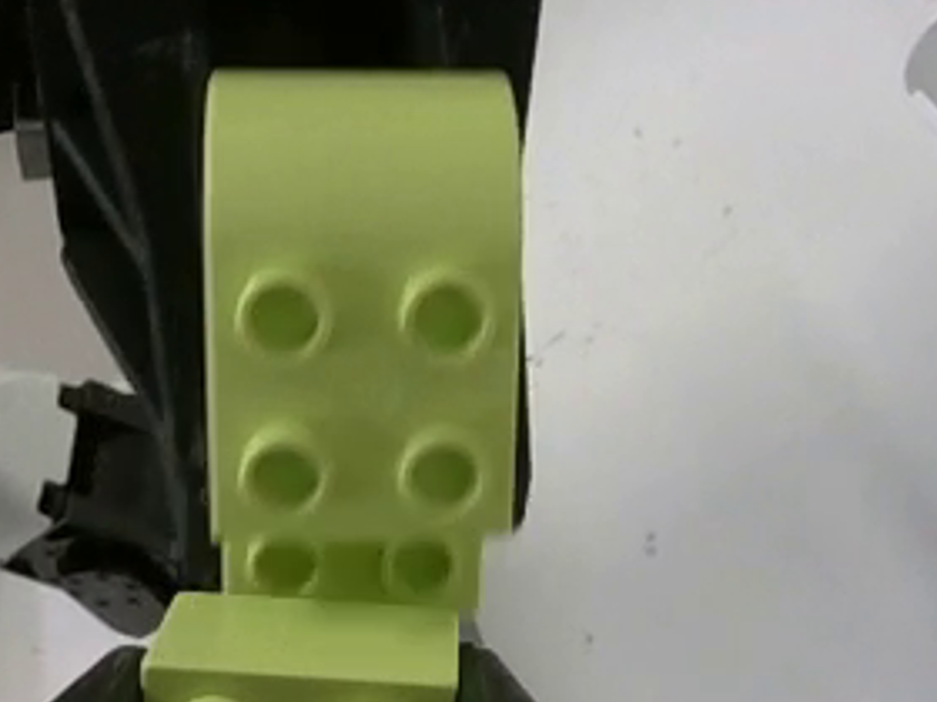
open gripper how much for the longer yellow-green brick at x=359, y=332? A rough figure will do.
0.03 m

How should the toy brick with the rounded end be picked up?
Grip its straight, flat sides.

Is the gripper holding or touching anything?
It appears to have a yellow-green toy brick between its dark fingers at the bottom edge.

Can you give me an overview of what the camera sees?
Yellow-green toy building bricks with round, hollow studs fill the middle and lower part of the view. Behind them on the left are black plastic-looking parts, and a white surface with small dark marks takes up the right side.

Check the length of the longer yellow-green brick at x=359, y=332. A rough figure will do.
0.06 m

